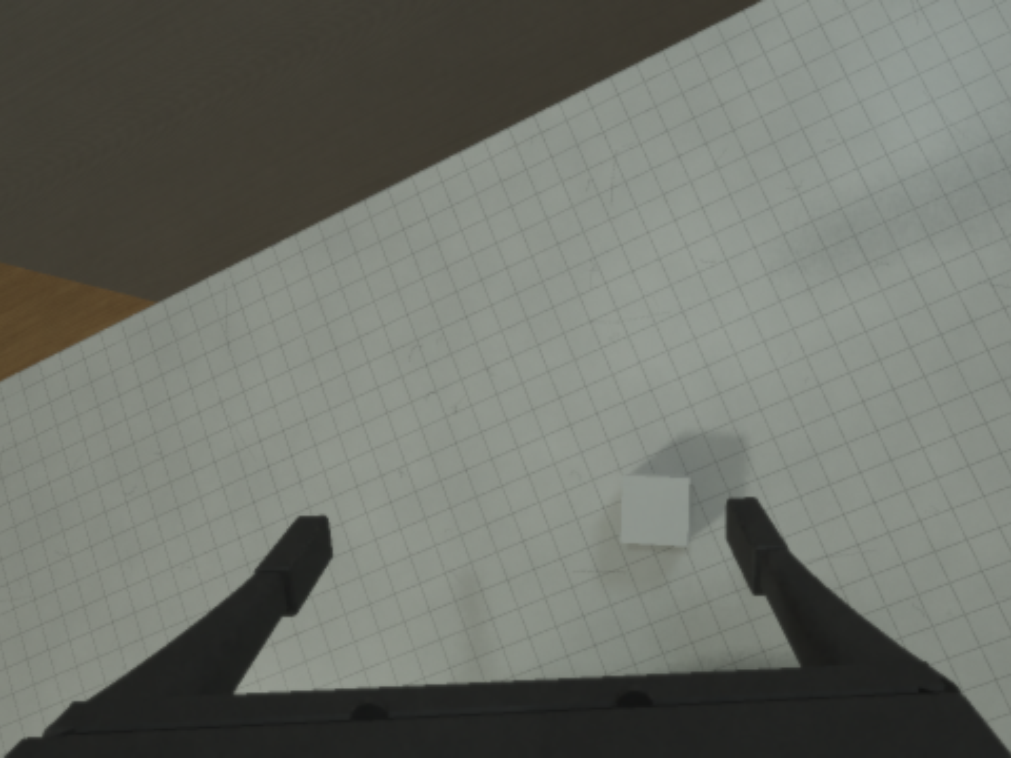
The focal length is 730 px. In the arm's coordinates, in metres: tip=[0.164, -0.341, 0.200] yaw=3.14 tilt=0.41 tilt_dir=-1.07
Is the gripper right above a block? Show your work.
Block: pixel (656, 508)
Spot straight below the gripper: (610, 493)
Gap right in the image ≈ 0.020 m
Gap up in the image ≈ -0.005 m
Image right, in the arm's axes = (cos(yaw), sin(yaw)) = (cos(3.14), sin(3.14)) = (-1.000, 0.002)
Image up, in the arm's axes = (-sin(yaw), cos(yaw)) = (-0.002, -1.000)
Move = gap right × image right + gap up × image up = 0.020 × (-1.000, 0.002) + (-0.005) × (-0.002, -1.000) = (-0.020, 0.005) m
Goal = tip + move = (0.164, -0.341) + (-0.020, 0.005) = (0.144, -0.336) m
Distance to move = √((-0.020)² + 0.005²) = 0.021 m
Lined up (within 0.02 m)? 0.021 ≥ 0.02, so no
